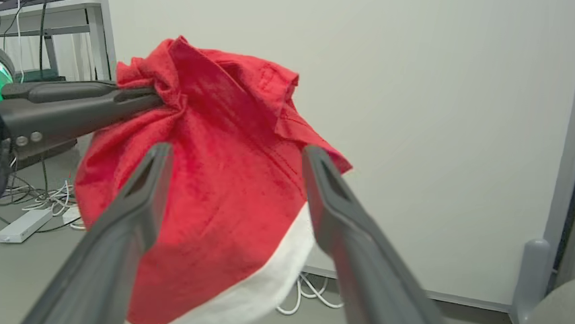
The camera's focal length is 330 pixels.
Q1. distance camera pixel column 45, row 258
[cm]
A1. Pixel column 45, row 258 sits about 95.6 centimetres away.

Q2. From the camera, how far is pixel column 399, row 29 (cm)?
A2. 62.2 centimetres, roughly.

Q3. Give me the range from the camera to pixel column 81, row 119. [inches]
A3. It's roughly 5.7 inches from the lens.

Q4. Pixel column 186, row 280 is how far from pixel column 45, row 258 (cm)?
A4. Straight line: 110.4 centimetres.

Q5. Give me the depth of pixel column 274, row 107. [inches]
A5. Somewhere near 6.7 inches.

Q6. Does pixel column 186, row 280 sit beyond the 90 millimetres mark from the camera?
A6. yes

